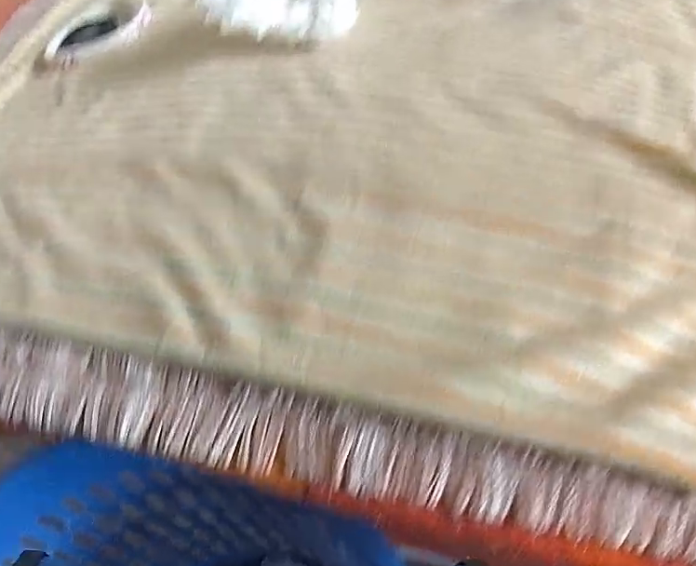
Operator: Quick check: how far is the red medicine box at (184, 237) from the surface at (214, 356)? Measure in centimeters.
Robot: not in view
